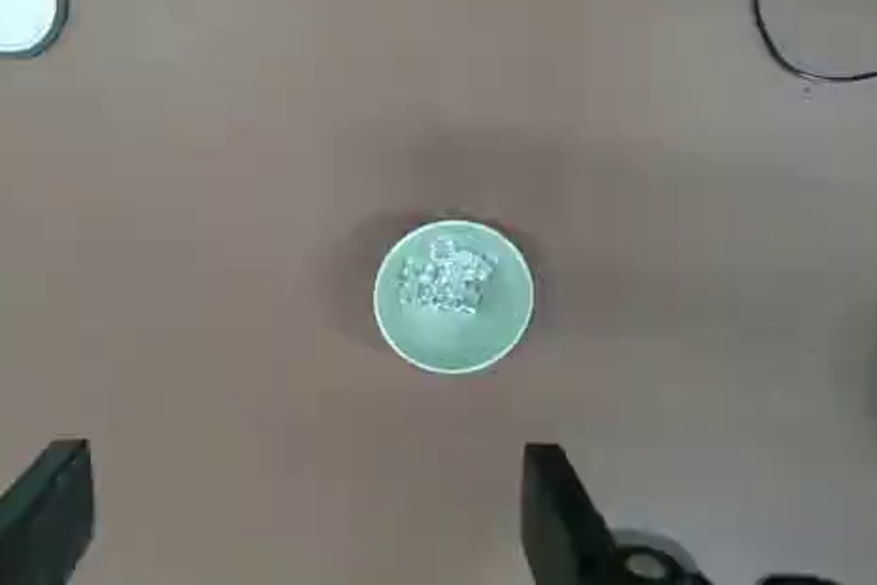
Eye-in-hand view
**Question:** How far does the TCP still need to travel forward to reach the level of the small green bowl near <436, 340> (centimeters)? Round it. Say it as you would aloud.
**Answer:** Forty-two centimetres.

